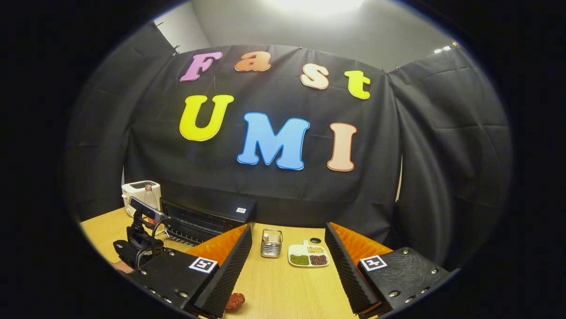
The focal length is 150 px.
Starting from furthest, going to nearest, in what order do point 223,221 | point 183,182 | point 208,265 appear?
1. point 183,182
2. point 223,221
3. point 208,265

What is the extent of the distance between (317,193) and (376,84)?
1.002m

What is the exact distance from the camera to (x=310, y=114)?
781 millimetres

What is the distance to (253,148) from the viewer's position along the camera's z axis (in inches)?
29.62

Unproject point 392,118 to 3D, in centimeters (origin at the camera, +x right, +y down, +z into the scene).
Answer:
(72.6, -31.7, 76.7)

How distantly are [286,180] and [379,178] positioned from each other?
545 mm

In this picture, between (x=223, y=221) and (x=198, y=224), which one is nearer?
(x=223, y=221)

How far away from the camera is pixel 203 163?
28.94 inches

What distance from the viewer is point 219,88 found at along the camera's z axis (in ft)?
2.461

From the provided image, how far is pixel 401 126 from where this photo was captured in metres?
0.733

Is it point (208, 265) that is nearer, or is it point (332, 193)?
point (208, 265)

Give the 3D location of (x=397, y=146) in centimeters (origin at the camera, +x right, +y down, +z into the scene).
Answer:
(71.3, -10.2, 73.9)

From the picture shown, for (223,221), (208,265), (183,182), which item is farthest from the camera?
(183,182)

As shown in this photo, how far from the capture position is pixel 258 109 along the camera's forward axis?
762mm

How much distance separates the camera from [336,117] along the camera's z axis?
790 millimetres

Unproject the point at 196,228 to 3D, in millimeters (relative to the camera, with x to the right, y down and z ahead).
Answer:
(-352, 312, 472)

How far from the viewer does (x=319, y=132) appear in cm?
77.8

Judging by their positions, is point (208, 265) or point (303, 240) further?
point (303, 240)

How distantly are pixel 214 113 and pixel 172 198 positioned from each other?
557 mm

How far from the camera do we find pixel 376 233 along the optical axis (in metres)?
0.686

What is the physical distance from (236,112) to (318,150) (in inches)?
19.72

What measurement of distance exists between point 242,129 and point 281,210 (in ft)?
1.708

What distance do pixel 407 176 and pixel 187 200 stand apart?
1084mm
